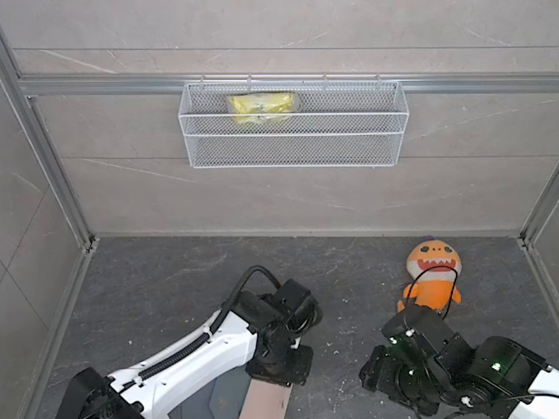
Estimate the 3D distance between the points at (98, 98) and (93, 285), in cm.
43.6
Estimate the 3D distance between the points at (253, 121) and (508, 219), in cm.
75.2
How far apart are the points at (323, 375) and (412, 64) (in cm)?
65.0
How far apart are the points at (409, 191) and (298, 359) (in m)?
0.606
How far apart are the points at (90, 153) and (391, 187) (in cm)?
72.6
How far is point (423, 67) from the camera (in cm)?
92.5
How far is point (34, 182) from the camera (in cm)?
104.1
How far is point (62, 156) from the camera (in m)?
1.092
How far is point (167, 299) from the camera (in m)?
1.100
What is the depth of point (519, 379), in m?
0.485
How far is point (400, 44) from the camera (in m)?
0.891
